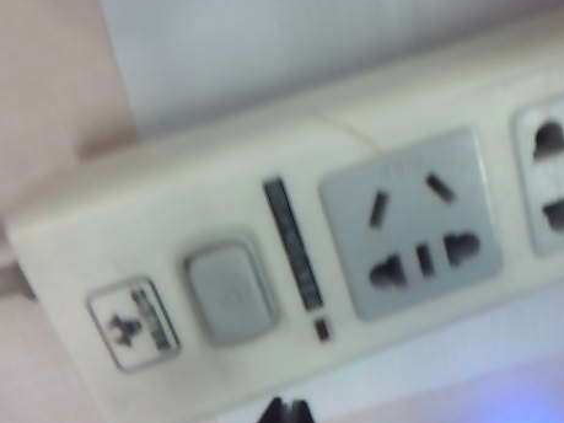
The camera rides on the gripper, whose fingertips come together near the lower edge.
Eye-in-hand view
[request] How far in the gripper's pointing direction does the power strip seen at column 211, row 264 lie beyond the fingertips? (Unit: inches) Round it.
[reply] 1 in
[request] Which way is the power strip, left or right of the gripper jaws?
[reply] left
